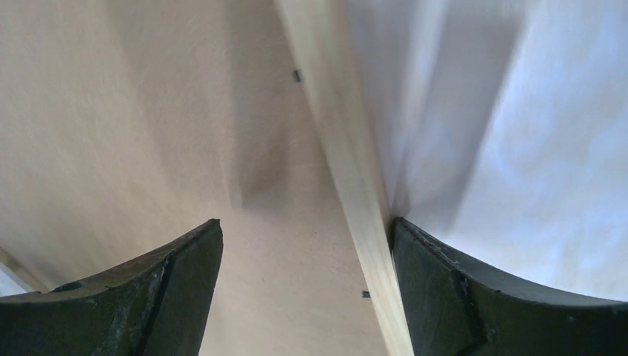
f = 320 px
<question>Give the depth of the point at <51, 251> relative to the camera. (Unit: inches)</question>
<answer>Approximately 10.0 in.</answer>
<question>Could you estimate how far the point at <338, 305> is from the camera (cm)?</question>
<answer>It's about 19.1 cm away.</answer>
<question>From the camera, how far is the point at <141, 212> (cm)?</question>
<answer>Roughly 19.1 cm.</answer>
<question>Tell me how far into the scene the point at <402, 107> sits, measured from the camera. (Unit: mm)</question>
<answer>Around 117 mm.</answer>
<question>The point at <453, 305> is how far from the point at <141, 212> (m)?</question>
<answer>I get 0.178 m.</answer>
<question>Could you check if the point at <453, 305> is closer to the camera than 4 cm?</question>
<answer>No</answer>
